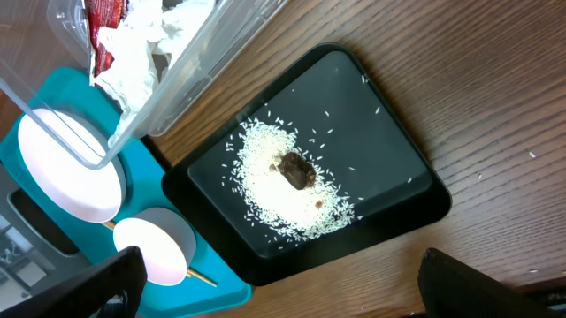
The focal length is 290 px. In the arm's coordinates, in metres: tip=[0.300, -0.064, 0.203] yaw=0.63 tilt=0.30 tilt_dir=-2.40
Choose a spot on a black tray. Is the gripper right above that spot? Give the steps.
Black tray: pixel (323, 85)
Where the gripper would land: (345, 102)
Error right in the picture: about -0.022 m
Error up in the picture: about 0.014 m
Picture right, in the arm's axes = (cos(yaw), sin(yaw)) = (cos(0.63), sin(0.63)) = (0.808, 0.589)
Picture up, in the arm's axes = (-sin(yaw), cos(yaw)) = (-0.589, 0.808)
Move = error right * picture right + error up * picture up = -0.022 * (0.808, 0.589) + 0.014 * (-0.589, 0.808) = (-0.026, -0.002) m
Target = tip + move = (0.300, -0.064) + (-0.026, -0.002) = (0.274, -0.066) m
Distance to move = sqrt((-0.026)^2 + (-0.002)^2) = 0.026 m
Lined up (within 0.02 m)? 0.026 >= 0.02, so no
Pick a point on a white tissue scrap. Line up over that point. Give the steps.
White tissue scrap: pixel (186, 18)
Where the gripper would land: (345, 102)
Error right in the picture: about -0.149 m
Error up in the picture: about 0.071 m
Picture right, in the arm's axes = (cos(yaw), sin(yaw)) = (cos(0.63), sin(0.63)) = (0.808, 0.589)
Picture up, in the arm's axes = (-sin(yaw), cos(yaw)) = (-0.589, 0.808)
Move = error right * picture right + error up * picture up = -0.149 * (0.808, 0.589) + 0.071 * (-0.589, 0.808) = (-0.162, -0.030) m
Target = tip + move = (0.300, -0.064) + (-0.162, -0.030) = (0.138, -0.094) m
Distance to move = sqrt((-0.162)^2 + (-0.030)^2) = 0.165 m
Lined up already (within 0.02 m)? 0.165 >= 0.02, so no
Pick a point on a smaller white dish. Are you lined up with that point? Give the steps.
Smaller white dish: pixel (156, 230)
Where the gripper would land: (345, 102)
Error right in the picture: about -0.219 m
Error up in the picture: about -0.178 m
Picture right, in the arm's axes = (cos(yaw), sin(yaw)) = (cos(0.63), sin(0.63)) = (0.808, 0.589)
Picture up, in the arm's axes = (-sin(yaw), cos(yaw)) = (-0.589, 0.808)
Move = error right * picture right + error up * picture up = -0.219 * (0.808, 0.589) + (-0.178) * (-0.589, 0.808) = (-0.072, -0.273) m
Target = tip + move = (0.300, -0.064) + (-0.072, -0.273) = (0.228, -0.337) m
Distance to move = sqrt((-0.072)^2 + (-0.273)^2) = 0.282 m
Lined up (within 0.02 m)? 0.282 >= 0.02, so no
